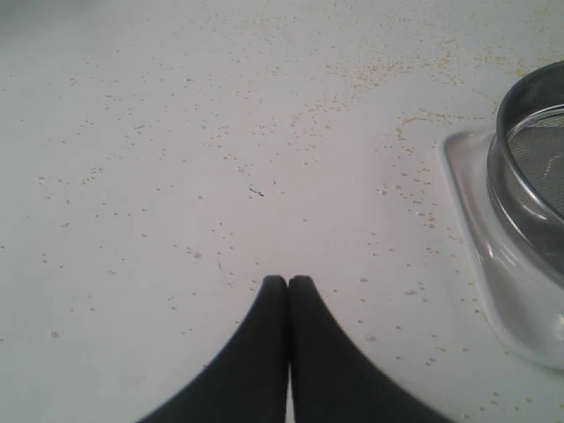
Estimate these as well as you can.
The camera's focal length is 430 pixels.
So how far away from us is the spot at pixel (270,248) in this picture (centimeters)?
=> The spot at pixel (270,248) sits about 28.5 centimeters away.
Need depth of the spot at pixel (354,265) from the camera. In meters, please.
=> It's about 0.273 meters away.
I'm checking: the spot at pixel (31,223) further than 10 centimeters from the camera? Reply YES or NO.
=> YES
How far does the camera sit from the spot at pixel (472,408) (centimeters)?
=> Looks like 21.1 centimeters.
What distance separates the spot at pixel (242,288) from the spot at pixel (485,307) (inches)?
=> approx 5.5 inches
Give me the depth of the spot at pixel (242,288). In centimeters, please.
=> 26.4 centimeters or so.
